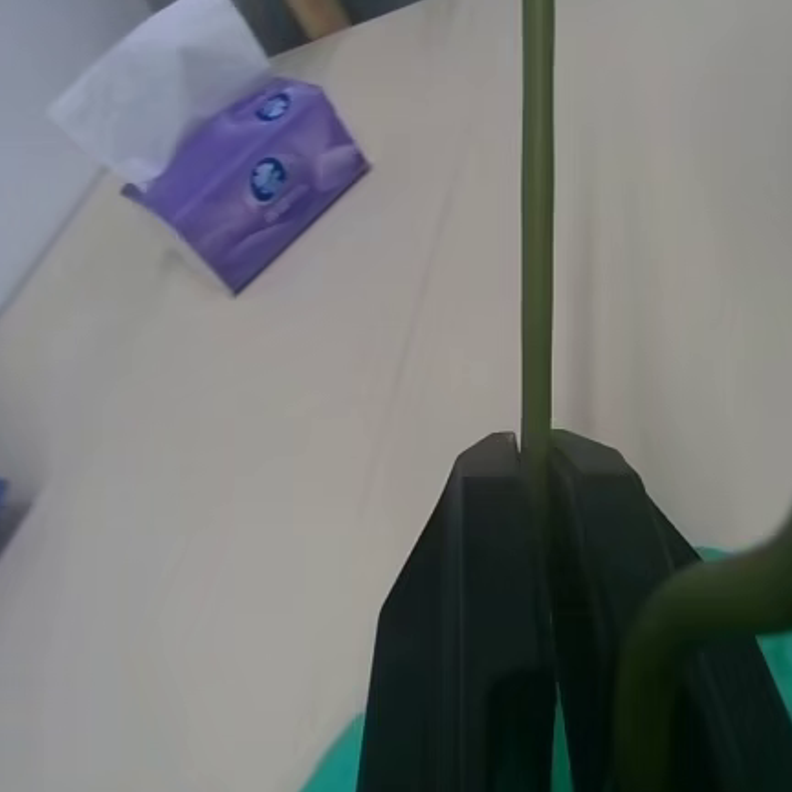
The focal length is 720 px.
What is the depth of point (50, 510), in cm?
36.9
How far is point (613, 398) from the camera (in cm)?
26.3
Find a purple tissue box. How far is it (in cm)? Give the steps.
Position in the image: (275, 158)
Edges: (184, 237), (329, 102)
Size in pixels = sqrt((329 - 184)^2 + (237 - 102)^2) = 198 px
Physical size ≈ 11.1 cm
Distance = focal length * physical size / size in pixels = 720 * 11.1 / 198 = 40.4 cm
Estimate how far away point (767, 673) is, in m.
0.064
